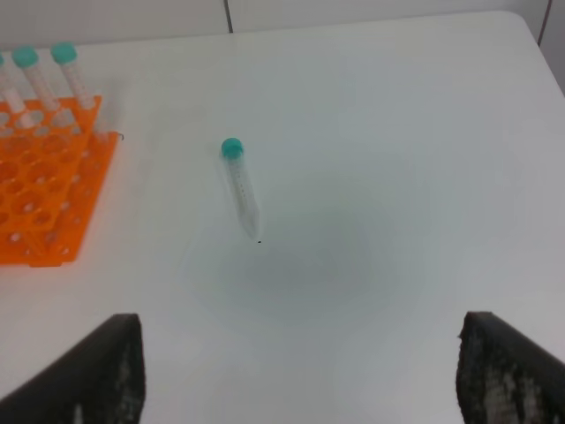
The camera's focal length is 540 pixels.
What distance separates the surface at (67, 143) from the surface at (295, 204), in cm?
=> 21.7 cm.
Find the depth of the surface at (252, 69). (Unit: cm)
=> 63.1 cm.
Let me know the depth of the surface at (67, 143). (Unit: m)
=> 0.500 m.
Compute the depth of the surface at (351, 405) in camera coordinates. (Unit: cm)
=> 36.7 cm.
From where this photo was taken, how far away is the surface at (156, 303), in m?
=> 0.432 m.
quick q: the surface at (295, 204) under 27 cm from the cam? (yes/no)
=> No.
